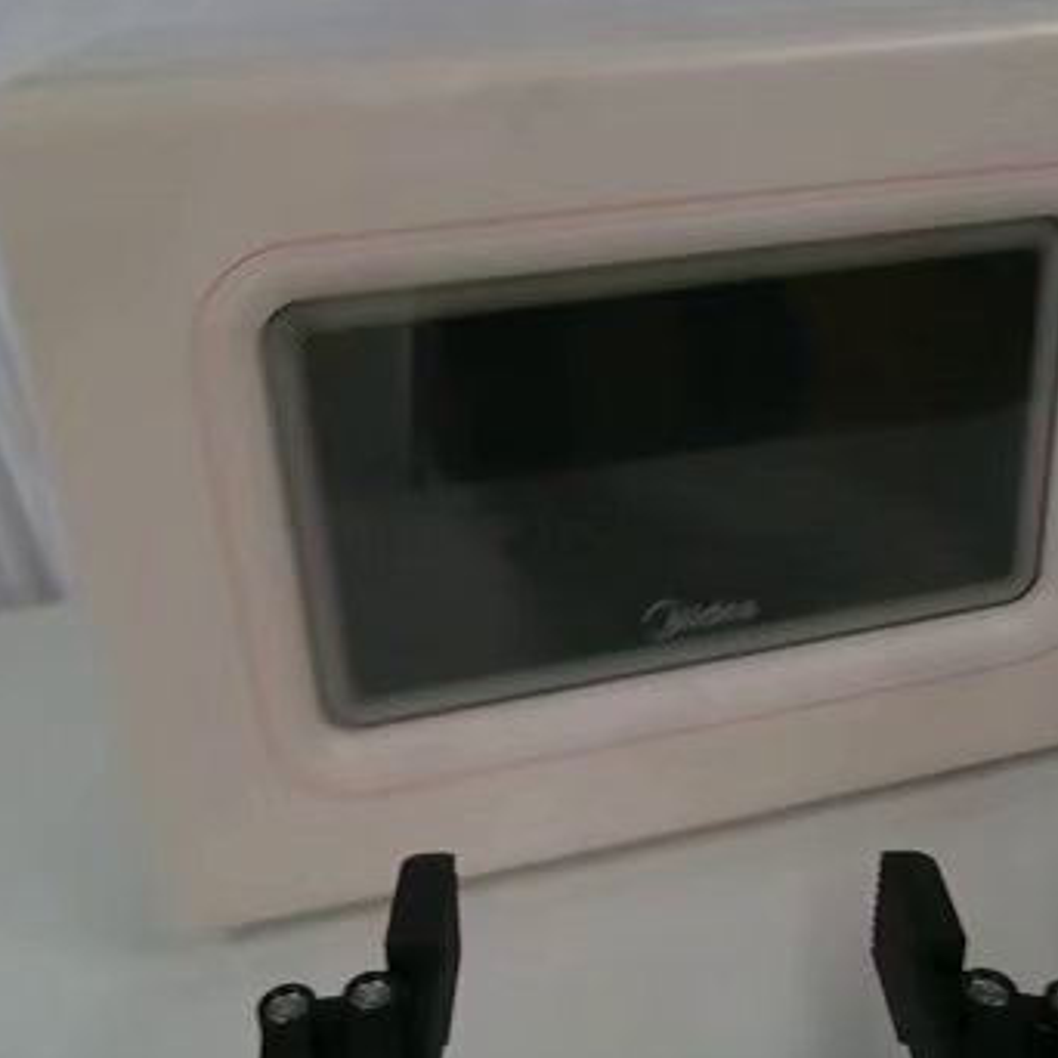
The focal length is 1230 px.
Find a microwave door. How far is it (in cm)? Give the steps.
Location: (651, 481)
Edge pixels: (291, 519), (1047, 428)
Apparent size = √((1047 - 291)² + (519 - 428)²) = 761 px
Actual size ≈ 22.5 cm
Distance from the camera = focal length · actual size / apparent size = 1230 · 22.5 / 761 = 36.4 cm
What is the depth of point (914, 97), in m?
0.314
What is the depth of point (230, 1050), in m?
0.347
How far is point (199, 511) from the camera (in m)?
0.307
